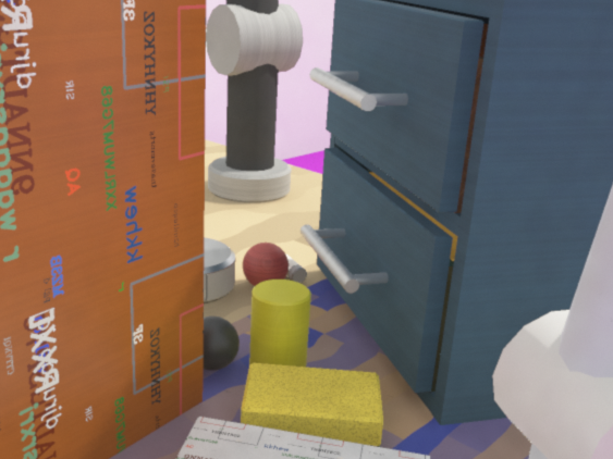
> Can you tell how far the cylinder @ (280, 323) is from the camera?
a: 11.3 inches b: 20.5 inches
b
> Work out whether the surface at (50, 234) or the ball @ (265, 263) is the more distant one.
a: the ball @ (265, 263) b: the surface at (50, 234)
a
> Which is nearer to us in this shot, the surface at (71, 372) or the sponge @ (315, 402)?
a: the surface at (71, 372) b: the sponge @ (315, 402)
a
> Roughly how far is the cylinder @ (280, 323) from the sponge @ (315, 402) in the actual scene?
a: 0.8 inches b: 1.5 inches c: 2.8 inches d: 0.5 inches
c
